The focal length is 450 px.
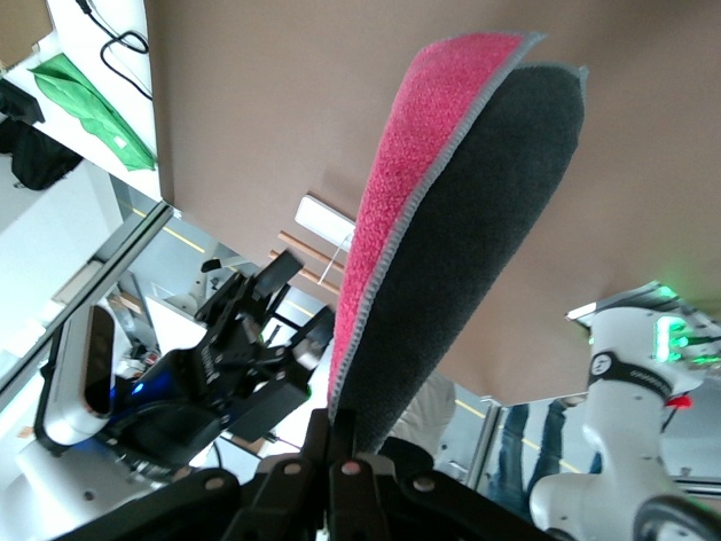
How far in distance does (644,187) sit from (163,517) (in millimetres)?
671

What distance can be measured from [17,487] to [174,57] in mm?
704

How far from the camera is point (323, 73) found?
671 mm

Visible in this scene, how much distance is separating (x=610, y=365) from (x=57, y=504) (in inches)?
29.98

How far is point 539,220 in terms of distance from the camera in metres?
0.716

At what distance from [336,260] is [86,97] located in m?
0.673

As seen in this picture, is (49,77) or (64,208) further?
(64,208)

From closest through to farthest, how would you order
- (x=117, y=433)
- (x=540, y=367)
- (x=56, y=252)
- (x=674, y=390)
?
1. (x=117, y=433)
2. (x=674, y=390)
3. (x=540, y=367)
4. (x=56, y=252)

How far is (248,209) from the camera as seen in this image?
1.091 meters

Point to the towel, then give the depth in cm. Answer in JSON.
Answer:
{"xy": [455, 227], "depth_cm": 20.6}

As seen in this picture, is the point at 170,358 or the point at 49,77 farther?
the point at 49,77

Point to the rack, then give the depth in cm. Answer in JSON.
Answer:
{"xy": [316, 232], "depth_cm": 101.8}

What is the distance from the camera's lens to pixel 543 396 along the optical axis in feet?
3.976

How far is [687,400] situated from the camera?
70.7cm

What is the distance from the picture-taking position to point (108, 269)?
116.0cm

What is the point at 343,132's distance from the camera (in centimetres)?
74.9

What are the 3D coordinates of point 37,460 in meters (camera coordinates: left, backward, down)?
(0.241, -0.329, 0.142)

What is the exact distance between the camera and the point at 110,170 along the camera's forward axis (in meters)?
1.269

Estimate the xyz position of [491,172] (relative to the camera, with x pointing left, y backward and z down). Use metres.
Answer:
(-0.061, -0.208, -0.046)
